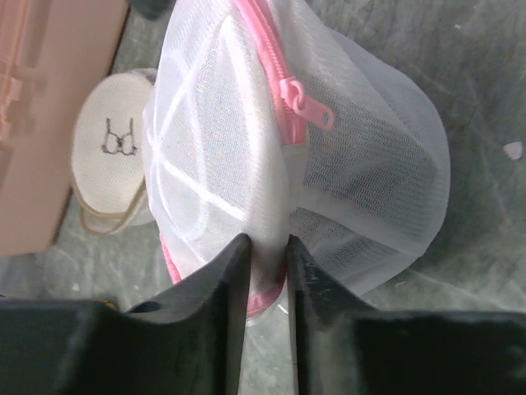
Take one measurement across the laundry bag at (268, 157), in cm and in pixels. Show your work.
Real size ≈ 15.6 cm
Edge pixels: (144, 157), (448, 157)
Apparent size = 448 - 144 = 304 px
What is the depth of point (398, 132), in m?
0.16
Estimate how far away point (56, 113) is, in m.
0.41
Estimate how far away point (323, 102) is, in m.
0.14
